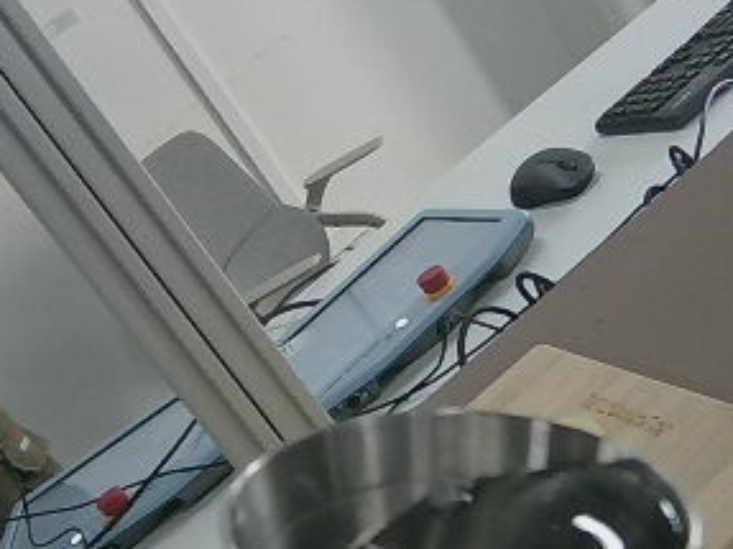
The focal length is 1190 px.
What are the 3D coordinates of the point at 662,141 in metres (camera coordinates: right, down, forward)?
(0.292, -0.131, 1.174)

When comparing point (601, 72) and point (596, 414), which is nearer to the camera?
point (596, 414)

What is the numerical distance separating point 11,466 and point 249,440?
3.575 feet

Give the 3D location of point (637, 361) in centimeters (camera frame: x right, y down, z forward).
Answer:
(14.6, 4.7, 64.1)

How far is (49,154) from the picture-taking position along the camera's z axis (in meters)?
0.631

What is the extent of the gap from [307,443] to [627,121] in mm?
1117

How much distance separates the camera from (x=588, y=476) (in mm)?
179

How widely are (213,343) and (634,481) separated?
511mm

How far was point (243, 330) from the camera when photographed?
674 mm

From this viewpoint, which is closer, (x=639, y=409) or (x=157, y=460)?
(x=639, y=409)

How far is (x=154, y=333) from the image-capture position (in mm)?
660

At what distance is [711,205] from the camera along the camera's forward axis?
0.747 meters

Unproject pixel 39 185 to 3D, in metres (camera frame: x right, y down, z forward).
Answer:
(-0.174, -0.048, 0.634)

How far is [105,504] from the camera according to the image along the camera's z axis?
1.096 meters

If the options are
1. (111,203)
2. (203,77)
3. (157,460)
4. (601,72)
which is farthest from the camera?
(203,77)

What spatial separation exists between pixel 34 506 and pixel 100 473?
0.099 m

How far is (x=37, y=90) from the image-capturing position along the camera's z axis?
2.050 ft

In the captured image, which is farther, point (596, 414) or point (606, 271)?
point (606, 271)

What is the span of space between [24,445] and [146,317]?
1149 mm

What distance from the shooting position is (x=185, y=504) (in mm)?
1107

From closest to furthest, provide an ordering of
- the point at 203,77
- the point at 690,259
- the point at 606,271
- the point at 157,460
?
1. the point at 690,259
2. the point at 606,271
3. the point at 157,460
4. the point at 203,77

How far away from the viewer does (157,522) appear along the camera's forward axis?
1.103 m
